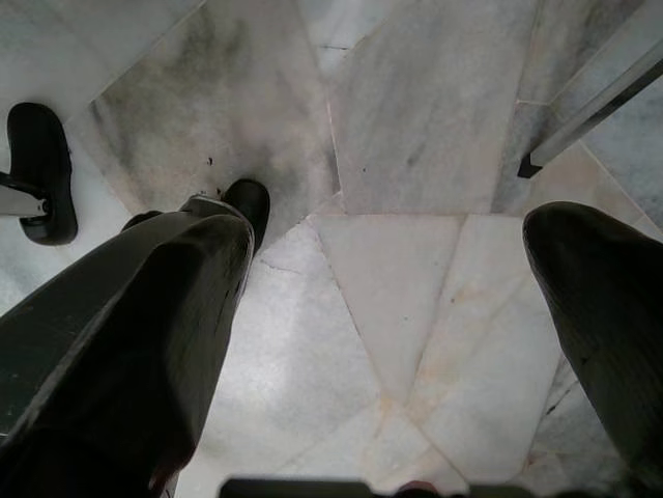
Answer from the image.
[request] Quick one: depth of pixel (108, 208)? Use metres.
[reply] about 0.615 metres
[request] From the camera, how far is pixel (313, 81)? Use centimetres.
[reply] about 59.2 centimetres
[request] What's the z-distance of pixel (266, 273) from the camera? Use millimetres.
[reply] about 654 millimetres
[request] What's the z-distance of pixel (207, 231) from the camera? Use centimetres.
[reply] about 8.5 centimetres
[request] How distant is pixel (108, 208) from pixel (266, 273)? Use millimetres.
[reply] about 251 millimetres
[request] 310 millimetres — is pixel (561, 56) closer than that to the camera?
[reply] no
